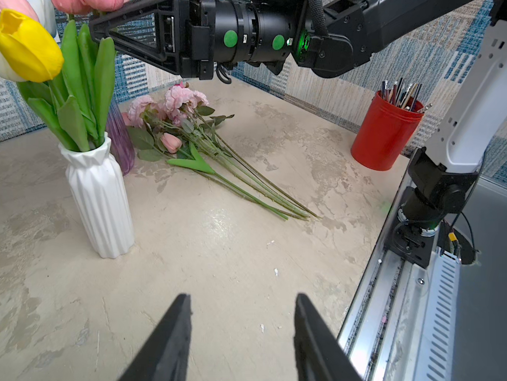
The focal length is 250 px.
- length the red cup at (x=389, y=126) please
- around 15.0 centimeters
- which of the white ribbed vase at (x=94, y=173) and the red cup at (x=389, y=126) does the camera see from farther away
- the red cup
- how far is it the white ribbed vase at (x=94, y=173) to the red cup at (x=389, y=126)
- around 57.6 centimeters
